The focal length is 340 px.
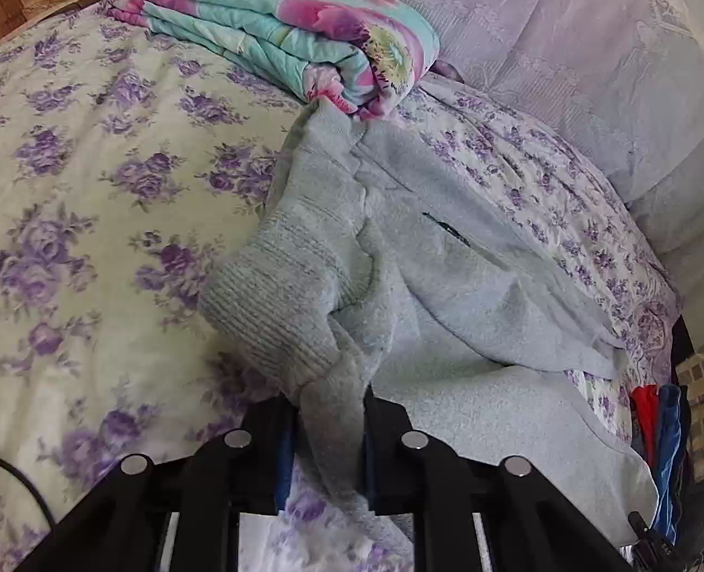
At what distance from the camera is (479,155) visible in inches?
21.49

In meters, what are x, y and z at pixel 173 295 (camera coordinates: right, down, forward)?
(-0.088, 0.004, 0.152)

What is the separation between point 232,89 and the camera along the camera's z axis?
27.1cm

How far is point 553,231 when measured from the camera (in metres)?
0.56

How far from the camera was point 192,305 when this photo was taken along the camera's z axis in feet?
0.51

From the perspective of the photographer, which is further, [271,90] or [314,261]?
[271,90]

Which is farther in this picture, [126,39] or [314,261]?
[126,39]

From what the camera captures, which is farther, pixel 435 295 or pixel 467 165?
pixel 467 165

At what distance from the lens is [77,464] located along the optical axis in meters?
0.09

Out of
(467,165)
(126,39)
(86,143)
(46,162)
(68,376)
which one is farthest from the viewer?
(467,165)

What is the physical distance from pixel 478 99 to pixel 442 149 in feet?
0.71

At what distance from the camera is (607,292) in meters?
0.58

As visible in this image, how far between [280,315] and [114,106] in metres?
0.23

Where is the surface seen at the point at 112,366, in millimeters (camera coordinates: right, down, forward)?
(-102, 35, 116)

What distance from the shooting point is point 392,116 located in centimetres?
42.7

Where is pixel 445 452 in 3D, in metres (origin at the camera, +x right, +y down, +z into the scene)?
(0.023, 0.039, 0.071)

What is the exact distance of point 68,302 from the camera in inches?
4.61

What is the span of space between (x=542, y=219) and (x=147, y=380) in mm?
642

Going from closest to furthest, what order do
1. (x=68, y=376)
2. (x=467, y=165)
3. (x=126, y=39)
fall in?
(x=68, y=376)
(x=126, y=39)
(x=467, y=165)

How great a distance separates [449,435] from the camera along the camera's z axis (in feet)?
0.56

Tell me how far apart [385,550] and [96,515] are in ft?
0.55

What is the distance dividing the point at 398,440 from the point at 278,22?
15.31 inches

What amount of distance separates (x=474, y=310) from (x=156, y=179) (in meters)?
0.22
